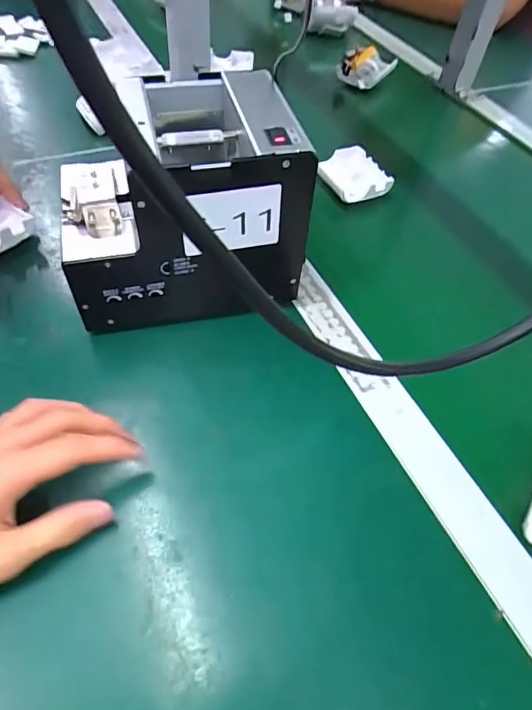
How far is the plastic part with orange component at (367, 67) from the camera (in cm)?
71.6
